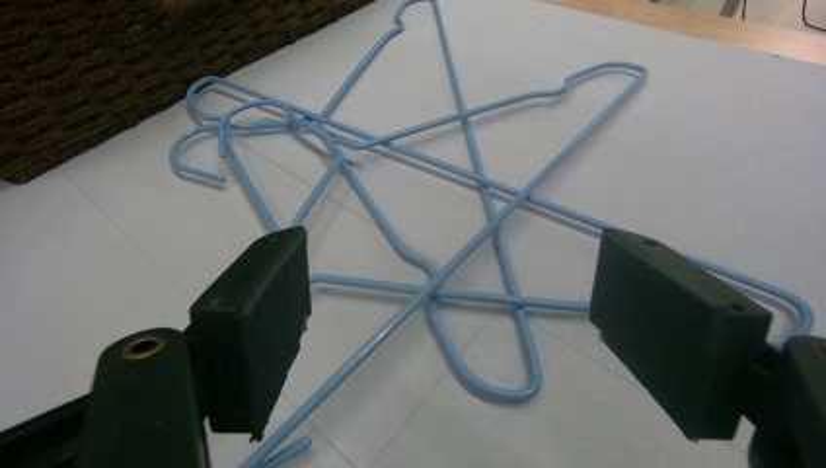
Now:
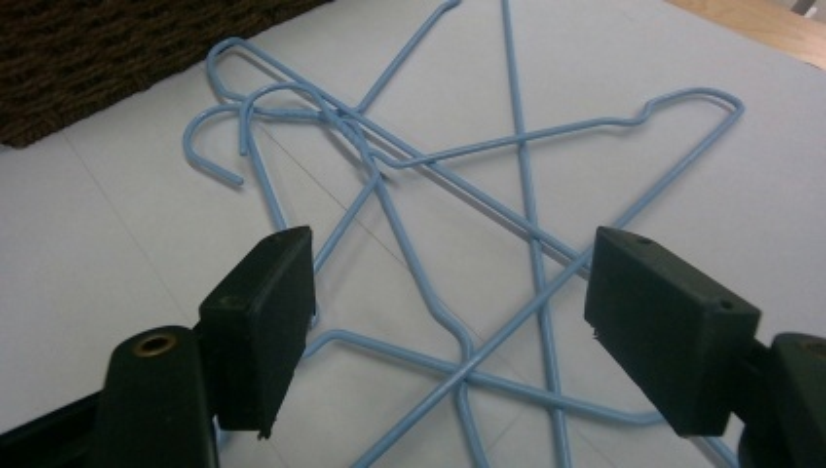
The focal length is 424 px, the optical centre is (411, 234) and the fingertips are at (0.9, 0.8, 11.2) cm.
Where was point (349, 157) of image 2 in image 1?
[318, 151]
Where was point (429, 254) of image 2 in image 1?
[393, 212]
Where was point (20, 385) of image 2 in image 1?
[29, 368]
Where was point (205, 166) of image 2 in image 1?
[190, 173]
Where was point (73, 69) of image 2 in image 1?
[69, 109]
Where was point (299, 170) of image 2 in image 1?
[274, 167]
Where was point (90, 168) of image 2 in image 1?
[86, 190]
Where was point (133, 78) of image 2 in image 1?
[122, 116]
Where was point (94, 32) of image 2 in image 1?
[87, 77]
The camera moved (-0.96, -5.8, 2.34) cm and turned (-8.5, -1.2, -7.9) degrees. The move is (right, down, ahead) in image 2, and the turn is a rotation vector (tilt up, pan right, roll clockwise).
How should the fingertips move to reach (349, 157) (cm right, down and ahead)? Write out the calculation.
In image 1: (318, 151)
Lens distortion: small
Corrected for the turn = (318, 151) rotated by (8.5, 1.2, 7.9) degrees = (341, 72)
Disparity in y = 72 - 157 = -85 px
Pixels from centre = 72 - 234 = -162 px
Depth = (focal length · move down - pixels from centre · move ahead) / disparity = (424 · (-5.8) - (-162) · 2.34) / (-85) = (-2459.2 - (-379.08)) / (-85) = -2080.12 / (-85) = 24.5 cm
Right of the camera = (x - centre x) · depth / focal length = (349 - 411) · 24.5 / 424 = -3.6 cm
Down from the camera = (y - centre y) · depth / focal length = (157 - 234) · 24.5 / 424 = -4.4 cm
Offset = (right, down, depth) - fingertips = (-3.6, -4.4, 24.5) - (0.9, 0.8, 11.2) = (-4.5, -5.2, 13.3) cm
Would the fingertips close on that exact spot? no
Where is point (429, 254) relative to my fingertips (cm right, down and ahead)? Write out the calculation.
In image 1: (393, 212)
Lens distortion: small
Corrected for the turn = (393, 212) rotated by (8.5, 1.2, 7.9) degrees = (409, 146)
Disparity in y = 146 - 254 = -108 px
Pixels from centre = 146 - 234 = -88 px
Depth = (focal length · move down - pixels from centre · move ahead) / disparity = (424 · (-5.8) - (-88) · 2.34) / (-108) = (-2459.2 - (-205.92)) / (-108) = -2253.28 / (-108) = 20.9 cm
Right of the camera = (x - centre x) · depth / focal length = (429 - 411) · 20.9 / 424 = 0.9 cm
Down from the camera = (y - centre y) · depth / focal length = (254 - 234) · 20.9 / 424 = 1.0 cm
Offset = (right, down, depth) - fingertips = (0.9, 1.0, 20.9) - (0.9, 0.8, 11.2) = (0.0, 0.2, 9.7) cm
Would the fingertips close on that exact spot? no
